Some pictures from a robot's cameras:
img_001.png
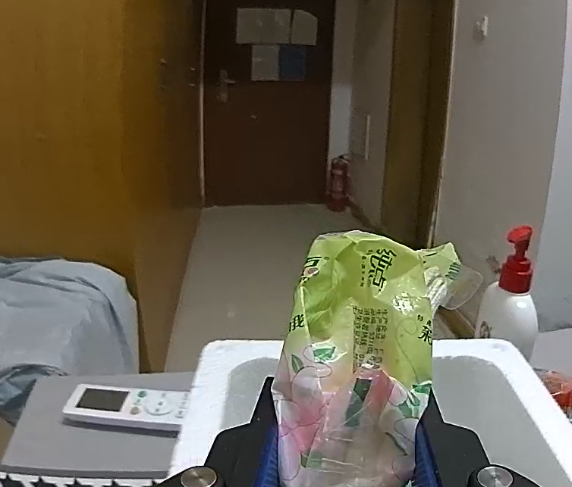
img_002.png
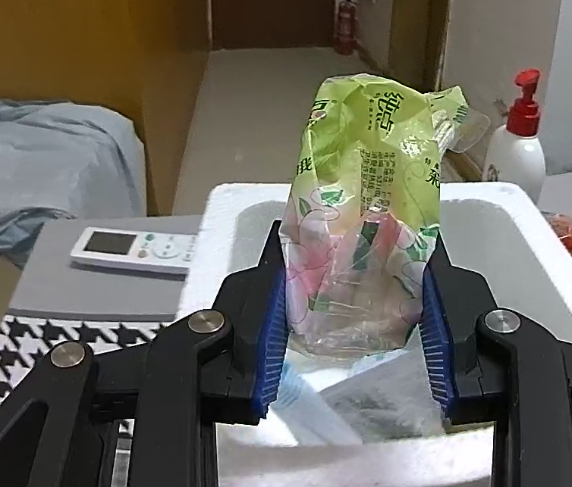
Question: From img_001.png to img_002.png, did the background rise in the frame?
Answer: Yes.

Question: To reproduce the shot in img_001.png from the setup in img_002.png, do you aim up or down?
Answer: Up.

